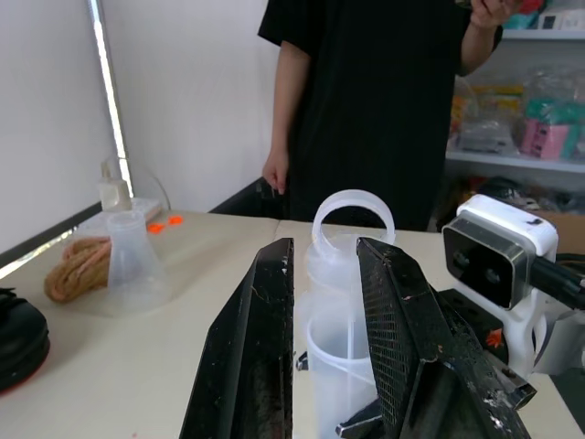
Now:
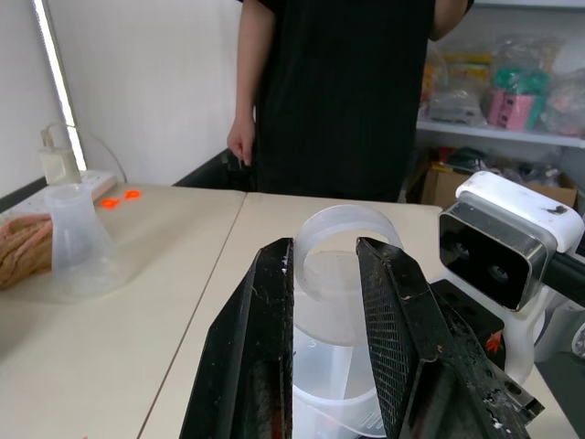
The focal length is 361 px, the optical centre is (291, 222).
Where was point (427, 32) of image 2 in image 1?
[454, 68]
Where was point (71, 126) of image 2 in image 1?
[123, 158]
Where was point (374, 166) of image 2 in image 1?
[403, 196]
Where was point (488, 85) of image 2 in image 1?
[521, 115]
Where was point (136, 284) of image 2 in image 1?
[179, 302]
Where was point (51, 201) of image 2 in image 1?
[112, 226]
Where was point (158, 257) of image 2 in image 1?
[198, 278]
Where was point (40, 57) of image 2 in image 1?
[100, 98]
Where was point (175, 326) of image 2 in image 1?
hidden
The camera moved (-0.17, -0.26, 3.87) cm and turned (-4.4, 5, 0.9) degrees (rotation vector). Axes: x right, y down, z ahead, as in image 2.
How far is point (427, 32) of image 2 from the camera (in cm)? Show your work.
Match in image 1: (454, 68)
Lens distortion: small
Without the rotation = (454, 68) rotated by (4.4, -5, -0.9) degrees = (420, 38)
Parallax in x = 420 − 427 = -7 px, too small to triangulate
Depth by eye ≈ 76.4 cm
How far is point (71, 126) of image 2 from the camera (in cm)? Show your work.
Match in image 1: (123, 158)
Lens distortion: small
Without the rotation = (123, 158) rotated by (4.4, -5, -0.9) degrees = (78, 128)
Parallax in x = 78 − 71 = 7 px, too small to triangulate
Depth by eye ≈ 95.5 cm
